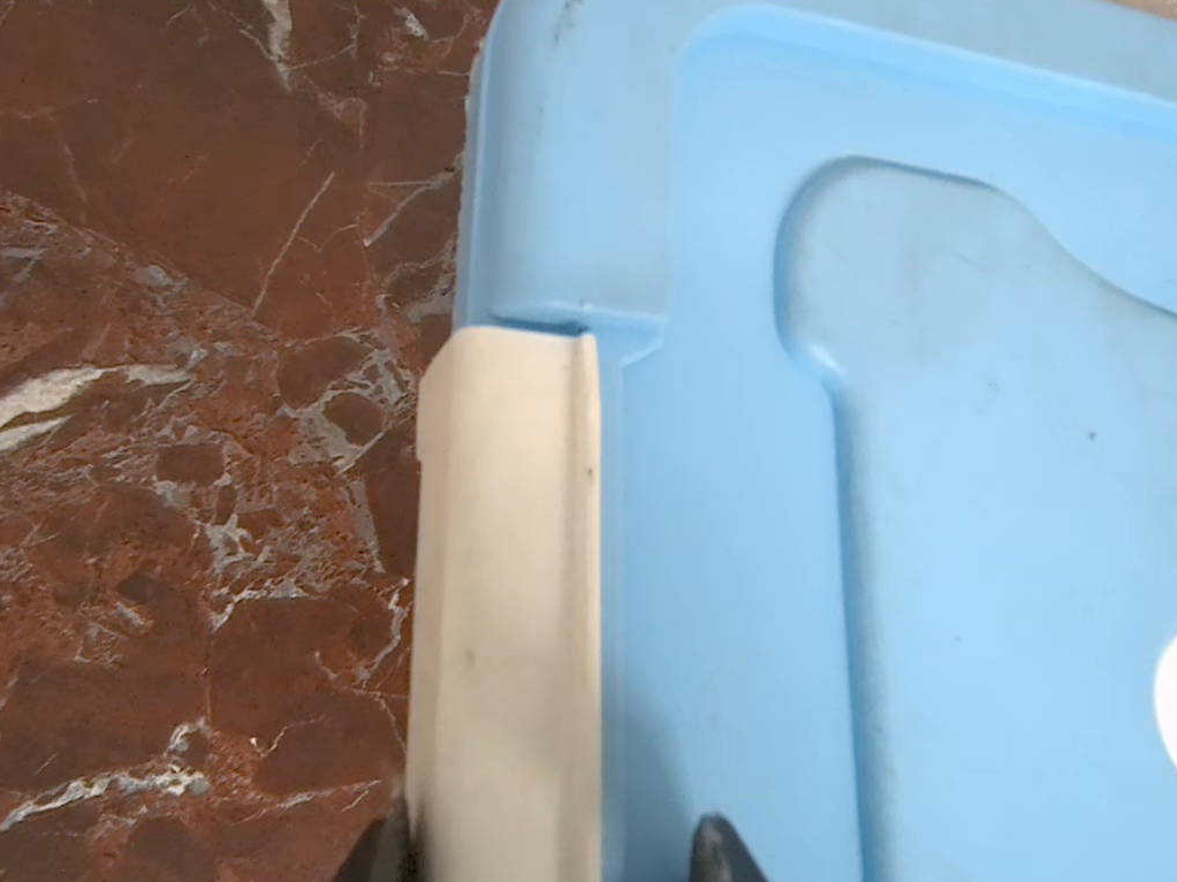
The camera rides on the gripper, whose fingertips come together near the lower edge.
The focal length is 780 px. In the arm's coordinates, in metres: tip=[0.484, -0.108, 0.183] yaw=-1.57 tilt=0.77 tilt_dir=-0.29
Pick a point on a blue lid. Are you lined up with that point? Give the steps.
Blue lid: pixel (1102, 327)
Going straight down, the gripper lands at: (542, 871)
Gap right in the picture ≈ 0.102 m
Gap up in the picture ≈ 0.075 m
Picture right, in the arm's axes = (cos(yaw), sin(yaw)) = (cos(-1.57), sin(-1.57)) = (0.001, -1.000)
Picture up, in the arm's axes = (-sin(yaw), cos(yaw)) = (1.000, 0.001)
Move = gap right · picture right + gap up · picture up = 0.102 · (0.001, -1.000) + 0.075 · (1.000, 0.001) = (0.075, -0.102) m
New position = tip + move = (0.484, -0.108) + (0.075, -0.102) = (0.559, -0.210) m
Distance to move = √(0.075² + (-0.102)²) = 0.127 m
Lined up (within 0.02 m)? 0.127 ≥ 0.02, so no
